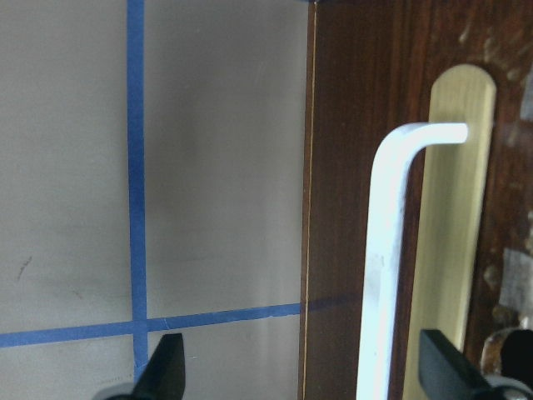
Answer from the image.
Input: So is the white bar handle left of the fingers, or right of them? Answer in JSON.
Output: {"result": "right"}
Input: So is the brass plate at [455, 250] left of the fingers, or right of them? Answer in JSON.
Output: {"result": "right"}
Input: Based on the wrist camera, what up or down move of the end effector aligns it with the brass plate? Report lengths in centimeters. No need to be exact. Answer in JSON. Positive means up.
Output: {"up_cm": 4}
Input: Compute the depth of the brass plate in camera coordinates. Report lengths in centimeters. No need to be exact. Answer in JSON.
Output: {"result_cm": 15}
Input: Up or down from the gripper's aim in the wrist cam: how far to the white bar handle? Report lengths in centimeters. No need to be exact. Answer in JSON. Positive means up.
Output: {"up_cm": 3}
